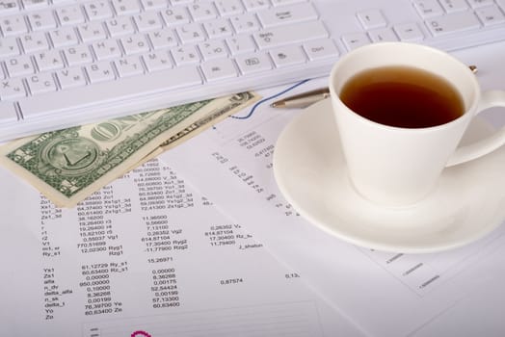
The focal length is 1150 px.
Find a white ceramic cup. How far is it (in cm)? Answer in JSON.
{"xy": [407, 148], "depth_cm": 60.9}
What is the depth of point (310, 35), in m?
0.732
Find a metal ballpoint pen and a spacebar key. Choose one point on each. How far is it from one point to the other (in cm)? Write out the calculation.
Metal ballpoint pen: pixel (316, 96), depth ≈ 71.3 cm
Spacebar key: pixel (108, 91), depth ≈ 70.2 cm
Difference in the image plane ≈ 12.8 cm
Depth difference = 71.3 − 70.2 = 1.1 cm
Distance = √(difference in the image plane² + depth difference²) = √(12.8² + 1.1²) = 12.8 cm
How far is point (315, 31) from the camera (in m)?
0.734
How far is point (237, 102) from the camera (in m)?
0.718
